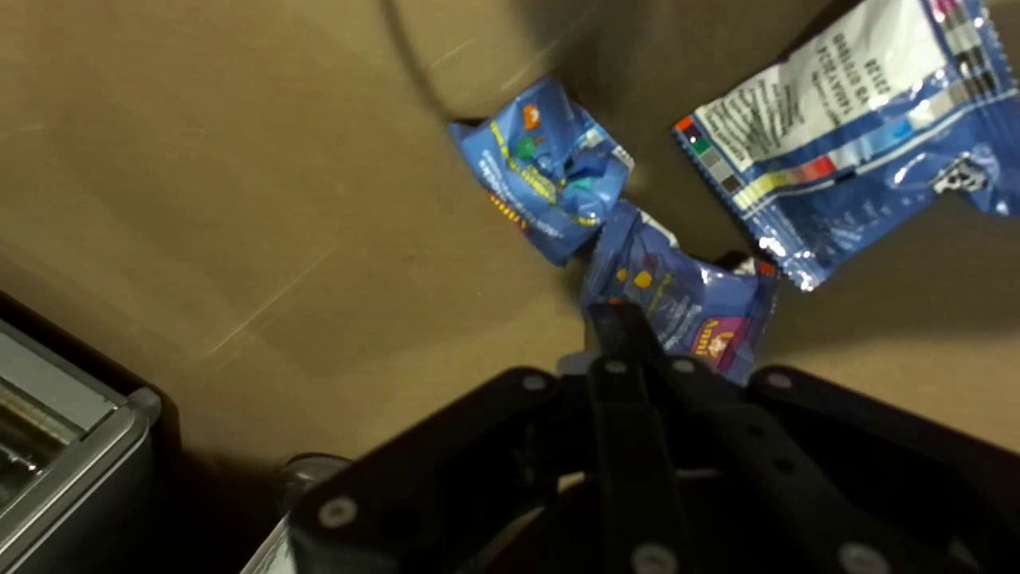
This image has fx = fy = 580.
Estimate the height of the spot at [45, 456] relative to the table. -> About 3.2 inches
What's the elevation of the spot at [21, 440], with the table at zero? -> About 3.1 inches
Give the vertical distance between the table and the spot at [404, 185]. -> About 0.0 inches
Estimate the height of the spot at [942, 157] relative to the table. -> About 0.7 inches
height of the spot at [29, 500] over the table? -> About 4.5 inches
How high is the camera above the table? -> About 7.3 inches
